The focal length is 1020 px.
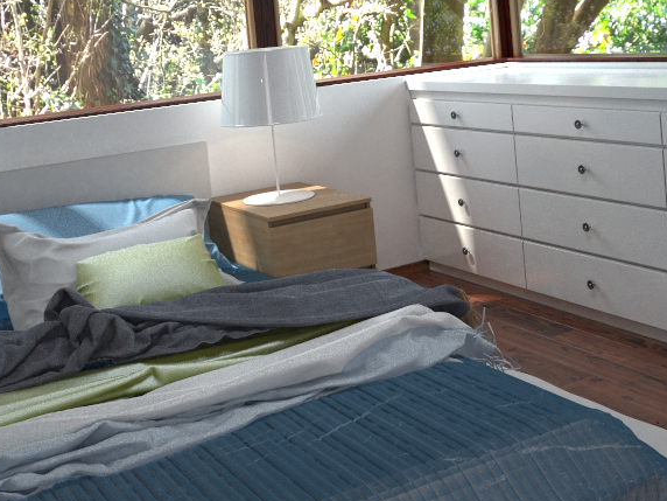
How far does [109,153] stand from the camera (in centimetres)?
400

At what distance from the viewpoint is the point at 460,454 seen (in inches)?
85.9

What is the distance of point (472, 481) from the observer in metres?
2.11

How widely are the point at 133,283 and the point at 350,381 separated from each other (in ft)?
3.23

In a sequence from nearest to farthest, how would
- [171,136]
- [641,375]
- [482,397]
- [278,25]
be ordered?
[482,397] < [641,375] < [171,136] < [278,25]

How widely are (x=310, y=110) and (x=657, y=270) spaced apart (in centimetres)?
137

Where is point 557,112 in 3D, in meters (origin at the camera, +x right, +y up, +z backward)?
(0.83, 0.50, -3.72)

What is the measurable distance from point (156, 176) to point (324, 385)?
1.77 meters

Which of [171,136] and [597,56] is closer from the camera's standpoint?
[171,136]

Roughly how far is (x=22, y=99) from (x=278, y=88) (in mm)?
1008

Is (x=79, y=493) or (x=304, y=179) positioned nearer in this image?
(x=79, y=493)

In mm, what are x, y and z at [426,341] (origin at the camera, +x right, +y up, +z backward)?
(241, -229, -2705)

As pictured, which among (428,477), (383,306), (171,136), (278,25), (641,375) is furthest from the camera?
(278,25)

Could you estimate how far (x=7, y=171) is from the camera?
12.5 ft

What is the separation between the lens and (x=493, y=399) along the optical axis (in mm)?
2422

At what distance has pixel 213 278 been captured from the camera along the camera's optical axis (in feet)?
11.1

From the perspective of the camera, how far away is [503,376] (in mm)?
2570

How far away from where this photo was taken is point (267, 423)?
244 cm

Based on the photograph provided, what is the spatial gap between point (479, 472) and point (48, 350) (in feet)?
3.95

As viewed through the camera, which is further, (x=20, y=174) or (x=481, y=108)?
(x=481, y=108)

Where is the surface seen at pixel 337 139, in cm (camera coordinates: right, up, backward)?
(2, 48, -447)

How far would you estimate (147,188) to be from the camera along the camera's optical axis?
13.3ft

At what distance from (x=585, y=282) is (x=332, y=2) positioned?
66.9 inches
